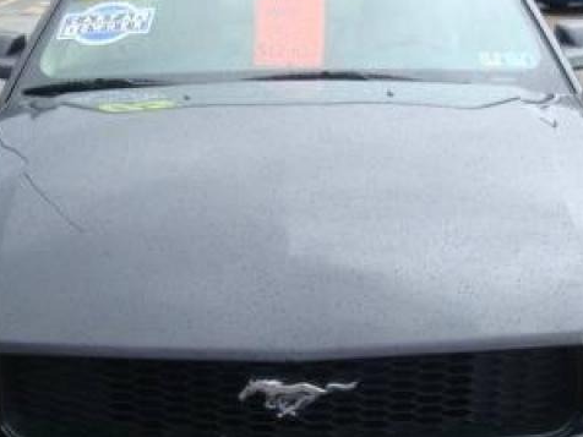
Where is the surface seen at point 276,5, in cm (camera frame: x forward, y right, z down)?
(405, -5, -67)

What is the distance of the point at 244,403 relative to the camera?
2.39 m

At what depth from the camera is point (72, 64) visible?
3.92 metres

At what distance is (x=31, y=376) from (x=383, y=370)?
2.22 feet

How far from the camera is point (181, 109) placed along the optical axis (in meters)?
3.47

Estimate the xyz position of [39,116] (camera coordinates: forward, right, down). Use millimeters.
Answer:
(3540, -694, -280)

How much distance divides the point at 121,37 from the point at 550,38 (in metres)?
1.35

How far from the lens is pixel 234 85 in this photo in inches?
145

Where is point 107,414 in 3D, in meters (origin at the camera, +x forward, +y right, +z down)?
(2.44, -0.35, 0.37)

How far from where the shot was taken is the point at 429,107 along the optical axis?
3.51 meters

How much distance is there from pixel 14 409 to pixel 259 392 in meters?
0.49

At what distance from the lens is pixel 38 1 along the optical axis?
838 inches

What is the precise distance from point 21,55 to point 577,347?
229 centimetres

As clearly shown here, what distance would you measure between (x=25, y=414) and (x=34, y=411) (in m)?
0.02

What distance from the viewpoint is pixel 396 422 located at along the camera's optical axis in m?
2.42

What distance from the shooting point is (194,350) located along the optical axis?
7.72 feet

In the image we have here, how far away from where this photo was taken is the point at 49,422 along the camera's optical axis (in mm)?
2462

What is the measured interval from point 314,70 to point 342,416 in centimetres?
162
